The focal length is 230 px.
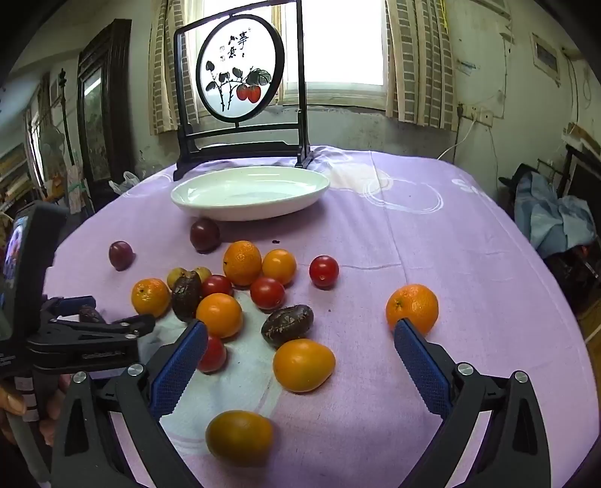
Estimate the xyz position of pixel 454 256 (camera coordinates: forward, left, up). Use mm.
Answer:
(243, -191, -1)

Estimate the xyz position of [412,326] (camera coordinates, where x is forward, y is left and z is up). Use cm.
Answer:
(9.5, -5.2, -3.3)

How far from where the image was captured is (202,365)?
0.141 metres

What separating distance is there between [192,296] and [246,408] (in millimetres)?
98

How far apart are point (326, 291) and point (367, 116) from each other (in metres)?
1.034

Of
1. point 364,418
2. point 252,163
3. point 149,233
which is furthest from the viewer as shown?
point 252,163

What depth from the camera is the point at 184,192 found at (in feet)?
1.198

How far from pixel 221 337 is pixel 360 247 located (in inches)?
7.32

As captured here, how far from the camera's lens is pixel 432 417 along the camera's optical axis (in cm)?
11.3

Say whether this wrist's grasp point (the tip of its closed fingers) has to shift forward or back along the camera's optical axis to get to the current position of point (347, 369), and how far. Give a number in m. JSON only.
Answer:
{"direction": "forward", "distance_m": 0.026}

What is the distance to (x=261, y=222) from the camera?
1.065 feet

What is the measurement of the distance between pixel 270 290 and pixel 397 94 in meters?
0.986

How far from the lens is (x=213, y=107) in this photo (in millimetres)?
498

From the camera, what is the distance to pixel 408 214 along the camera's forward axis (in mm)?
324

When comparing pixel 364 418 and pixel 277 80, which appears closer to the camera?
pixel 364 418

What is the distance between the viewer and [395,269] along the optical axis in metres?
0.240

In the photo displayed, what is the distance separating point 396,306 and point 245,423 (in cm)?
13.4

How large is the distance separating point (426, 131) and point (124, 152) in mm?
1853

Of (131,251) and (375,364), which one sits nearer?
(375,364)

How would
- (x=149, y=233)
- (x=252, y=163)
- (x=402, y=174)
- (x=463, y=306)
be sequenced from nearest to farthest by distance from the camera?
1. (x=463, y=306)
2. (x=149, y=233)
3. (x=402, y=174)
4. (x=252, y=163)

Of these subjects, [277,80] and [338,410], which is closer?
[338,410]

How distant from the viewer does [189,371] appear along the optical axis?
8.5cm

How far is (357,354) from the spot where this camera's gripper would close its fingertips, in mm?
69

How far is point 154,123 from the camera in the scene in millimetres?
947

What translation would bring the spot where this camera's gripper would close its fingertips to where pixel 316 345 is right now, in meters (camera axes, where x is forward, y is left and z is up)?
(0.015, -0.009, -0.022)

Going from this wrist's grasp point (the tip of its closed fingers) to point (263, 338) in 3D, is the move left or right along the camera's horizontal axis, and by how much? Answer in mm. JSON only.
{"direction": "left", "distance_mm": 30}

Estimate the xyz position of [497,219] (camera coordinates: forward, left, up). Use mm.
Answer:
(310, -360, 67)
